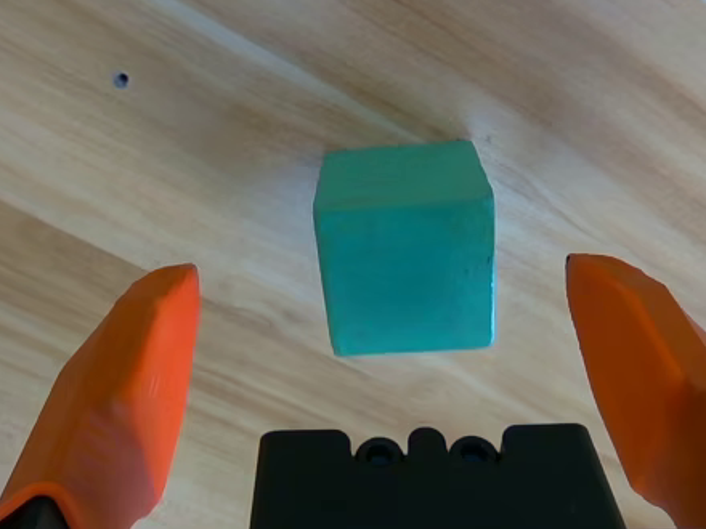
Prompt: i need the depth for the green cube at column 408, row 249
(Unit: mm)
Response: The depth is 143 millimeters.

Prompt: How long would a straight line from the green cube at column 408, row 249 to the spot at pixel column 408, row 279 be? (Unit: mm)
Response: The distance is about 8 millimeters.

Prompt: How far are the spot at pixel column 486, row 56 and the spot at pixel column 257, row 265 from each other? (Unit: mm)
Response: approx 89 millimeters

Prompt: From where the camera stands, is the spot at pixel column 28, row 52 or the spot at pixel column 674, row 472 closer?
Response: It's the spot at pixel column 674, row 472.

